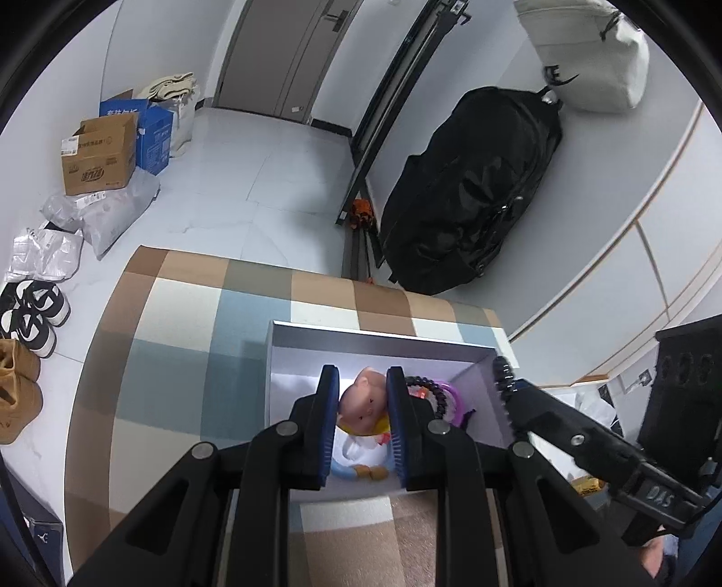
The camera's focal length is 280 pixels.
| distant one of pixel (353, 444), pixel (191, 160) | Pixel (191, 160). |
| deeper object, pixel (362, 517) vs pixel (488, 387) | Pixel (488, 387). |
| pixel (212, 407) to pixel (488, 387) dist | 21.2 centimeters. |
| pixel (212, 407) distance from viewpoint | 15.6 centimeters. |
| pixel (149, 385) depth estimate | 14.2 centimeters. |
| pixel (437, 340) depth estimate | 19.0 centimeters. |
